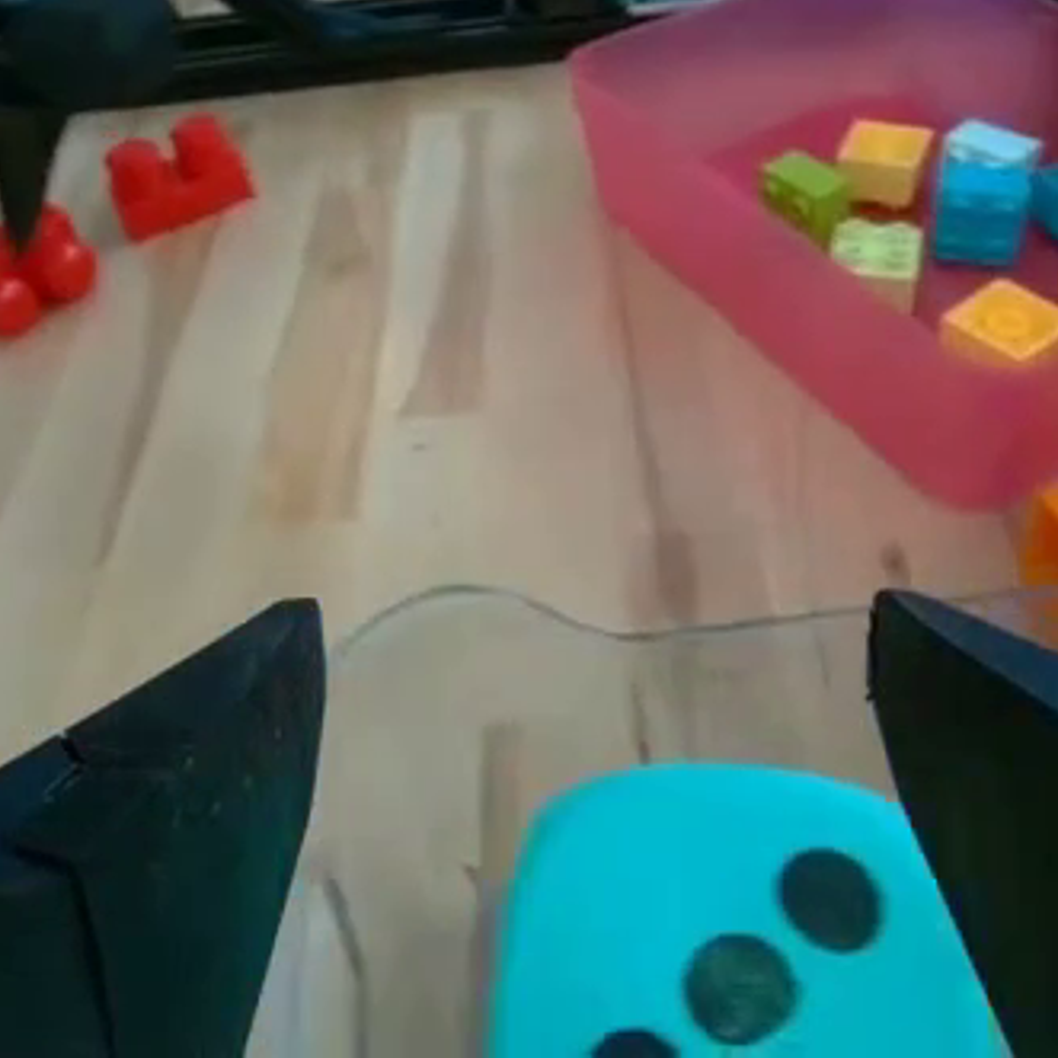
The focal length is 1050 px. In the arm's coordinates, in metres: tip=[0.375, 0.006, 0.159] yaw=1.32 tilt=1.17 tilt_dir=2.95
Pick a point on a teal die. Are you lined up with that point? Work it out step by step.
Teal die: pixel (736, 906)
Spot straight below the gripper: (670, 974)
Error right in the picture ~ 0.013 m
Error up in the picture ~ 0.011 m
Picture right, in the arm's axes = (cos(yaw), sin(yaw)) = (cos(1.32), sin(1.32)) = (0.248, 0.969)
Picture up, in the arm's axes = (-sin(yaw), cos(yaw)) = (-0.969, 0.248)
Move = error right * picture right + error up * picture up = 0.013 * (0.248, 0.969) + 0.011 * (-0.969, 0.248) = (-0.007, 0.015) m
Goal = tip + move = (0.375, 0.006) + (-0.007, 0.015) = (0.368, 0.021) m
Length of the move = sqrt((-0.007)**2 + 0.015**2) = 0.017 m
Lined up (within 0.02 m)? 0.017 < 0.02, so yes
